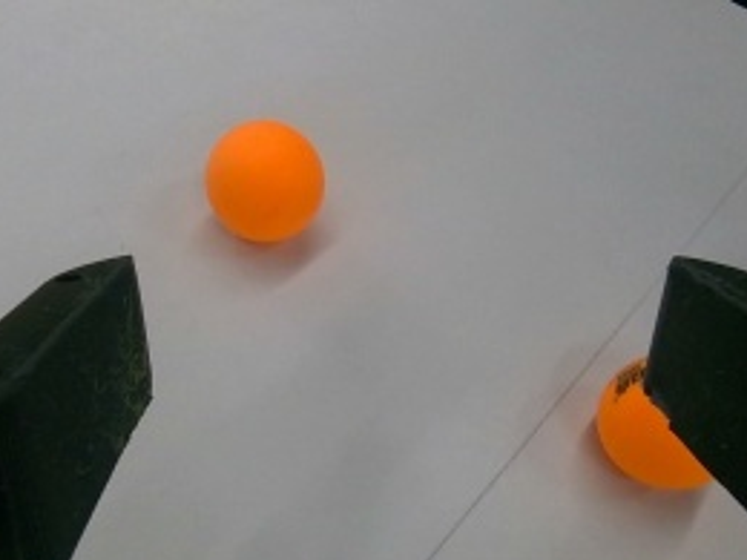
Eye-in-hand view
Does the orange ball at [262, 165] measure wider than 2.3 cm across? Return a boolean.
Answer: True
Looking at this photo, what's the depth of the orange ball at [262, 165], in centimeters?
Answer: 19.6 cm
